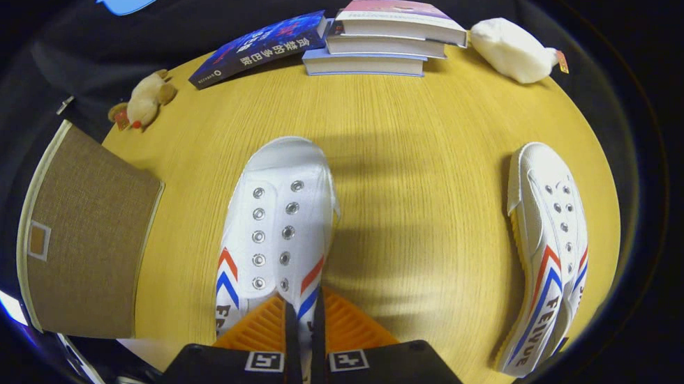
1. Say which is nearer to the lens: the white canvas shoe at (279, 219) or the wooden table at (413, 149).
The white canvas shoe
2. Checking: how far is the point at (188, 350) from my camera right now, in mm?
About 51 mm
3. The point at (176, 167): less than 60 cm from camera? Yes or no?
Yes
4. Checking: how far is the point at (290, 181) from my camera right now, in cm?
About 15.1 cm
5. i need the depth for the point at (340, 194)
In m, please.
About 0.201 m
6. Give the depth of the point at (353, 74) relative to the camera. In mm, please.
About 289 mm
